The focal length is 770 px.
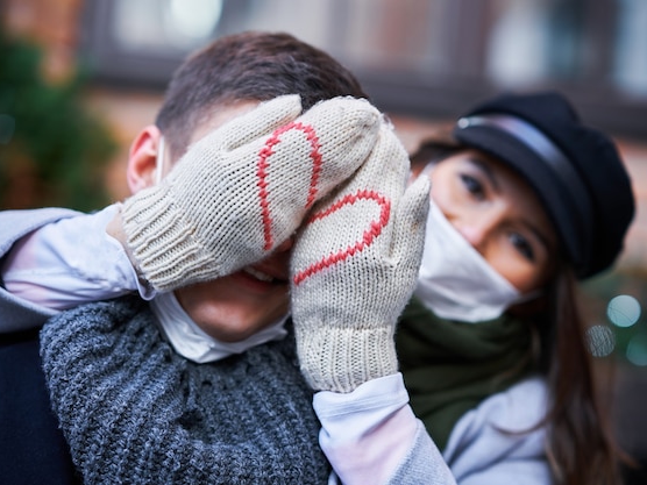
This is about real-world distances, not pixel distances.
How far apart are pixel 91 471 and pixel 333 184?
45 centimetres

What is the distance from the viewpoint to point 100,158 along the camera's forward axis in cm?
226

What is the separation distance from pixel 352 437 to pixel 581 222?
0.76 metres

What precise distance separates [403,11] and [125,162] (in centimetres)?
126

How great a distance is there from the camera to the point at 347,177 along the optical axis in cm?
97

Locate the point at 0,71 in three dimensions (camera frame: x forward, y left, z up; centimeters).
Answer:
(212, 89, 47)

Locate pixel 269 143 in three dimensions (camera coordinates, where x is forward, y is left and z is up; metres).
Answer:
(0.91, 0.06, 0.12)

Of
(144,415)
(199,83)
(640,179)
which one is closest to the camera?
(144,415)

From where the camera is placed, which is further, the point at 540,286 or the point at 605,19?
the point at 605,19

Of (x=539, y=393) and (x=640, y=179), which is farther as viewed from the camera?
(x=640, y=179)

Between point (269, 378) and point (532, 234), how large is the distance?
2.41 feet

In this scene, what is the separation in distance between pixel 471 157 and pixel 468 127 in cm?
7

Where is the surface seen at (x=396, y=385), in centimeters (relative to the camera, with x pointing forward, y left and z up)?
(99, -9, -18)

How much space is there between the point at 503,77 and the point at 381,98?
581 millimetres

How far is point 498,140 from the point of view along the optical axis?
4.98ft

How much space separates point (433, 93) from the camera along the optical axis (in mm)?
2873

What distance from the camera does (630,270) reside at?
8.50 ft

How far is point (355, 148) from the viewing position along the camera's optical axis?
3.14ft

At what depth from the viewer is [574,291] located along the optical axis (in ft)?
5.27

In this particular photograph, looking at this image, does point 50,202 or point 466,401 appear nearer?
point 466,401

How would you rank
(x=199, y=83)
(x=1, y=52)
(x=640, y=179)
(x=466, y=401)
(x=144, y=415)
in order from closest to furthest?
(x=144, y=415), (x=199, y=83), (x=466, y=401), (x=1, y=52), (x=640, y=179)

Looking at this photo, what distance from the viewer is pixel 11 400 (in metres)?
0.97

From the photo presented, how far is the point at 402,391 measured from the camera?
100 centimetres
